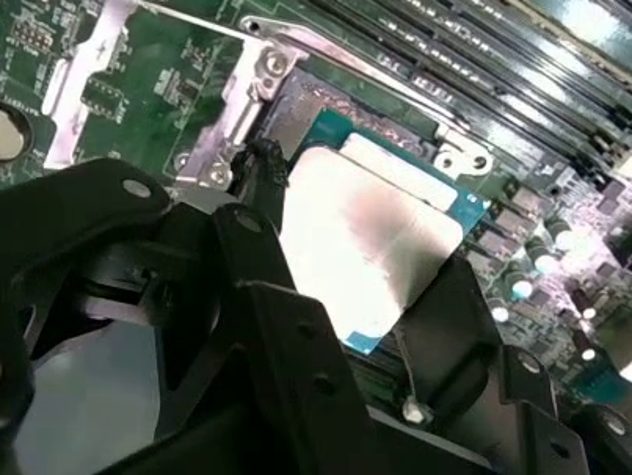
Q: distance between the spot at pixel <317, 69> and the spot at pixel <546, 185>?
(A) 9.7 cm (B) 14.3 cm
A
how about the spot at pixel <171, 254>, is it farther than 8 cm from the camera
(A) Yes (B) No
A
Farther one, the spot at pixel <126, 10> or the spot at pixel <546, 185>?
(A) the spot at pixel <126, 10> (B) the spot at pixel <546, 185>
B
